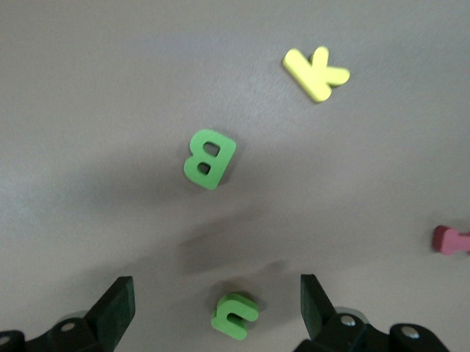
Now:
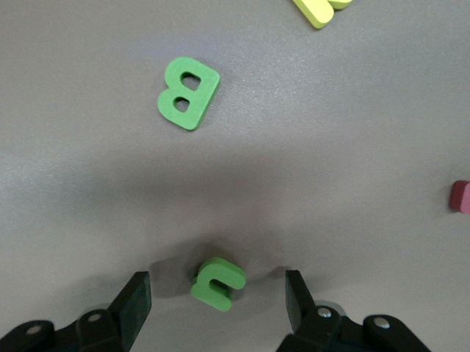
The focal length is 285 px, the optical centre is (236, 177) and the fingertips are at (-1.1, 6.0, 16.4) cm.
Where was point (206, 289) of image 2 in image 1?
[225, 321]
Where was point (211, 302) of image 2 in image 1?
[229, 332]
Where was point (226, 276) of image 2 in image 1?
[241, 310]
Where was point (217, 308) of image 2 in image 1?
[233, 337]
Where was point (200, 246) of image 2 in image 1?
[219, 283]
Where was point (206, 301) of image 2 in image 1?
[224, 331]
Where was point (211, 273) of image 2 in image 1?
[228, 307]
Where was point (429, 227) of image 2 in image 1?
[415, 265]
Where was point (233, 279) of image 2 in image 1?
[248, 312]
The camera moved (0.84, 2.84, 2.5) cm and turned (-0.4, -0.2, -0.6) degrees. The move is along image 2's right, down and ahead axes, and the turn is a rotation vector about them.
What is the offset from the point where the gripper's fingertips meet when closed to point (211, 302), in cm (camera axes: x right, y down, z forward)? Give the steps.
Same point in image 1: (229, 332)
Lens distortion: small
Without the rotation = (229, 332) rotated by (0.4, 0.2, 0.6) degrees = (228, 329)
Shift in y = 329 - 302 = 27 px
Pixels from centre = 329 - 177 = 152 px
Depth = (focal length * move down - pixels from centre * move ahead) / shift = (285 * 2.84 - 152 * 2.5) / 27 = (809.4 - 380) / 27 = 429.4 / 27 = 15.9 cm
Right of the camera = (x - centre x) * depth / focal length = (211 - 236) * 15.9 / 285 = -1.4 cm
Down from the camera = (y - centre y) * depth / focal length = (302 - 177) * 15.9 / 285 = 7.0 cm
From the fingertips = (right, down, depth) - fingertips = (-1.4, 7.0, 15.9) - (-1.1, 6.0, 16.4) = (-0.3, 1.0, -0.5) cm
Between the fingers? maybe
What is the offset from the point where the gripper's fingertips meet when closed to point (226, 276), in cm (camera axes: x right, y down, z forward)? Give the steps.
Same point in image 1: (241, 310)
Lens distortion: small
Without the rotation = (241, 310) rotated by (0.4, 0.2, 0.6) degrees = (241, 308)
Shift in y = 308 - 276 = 32 px
Pixels from centre = 308 - 177 = 131 px
Depth = (focal length * move down - pixels from centre * move ahead) / shift = (285 * 2.84 - 131 * 2.5) / 32 = (809.4 - 327.5) / 32 = 481.9 / 32 = 15.1 cm
Right of the camera = (x - centre x) * depth / focal length = (226 - 236) * 15.1 / 285 = -0.5 cm
Down from the camera = (y - centre y) * depth / focal length = (276 - 177) * 15.1 / 285 = 5.2 cm
From the fingertips = (right, down, depth) - fingertips = (-0.5, 5.2, 15.1) - (-1.1, 6.0, 16.4) = (0.6, -0.8, -1.3) cm
Between the fingers? yes
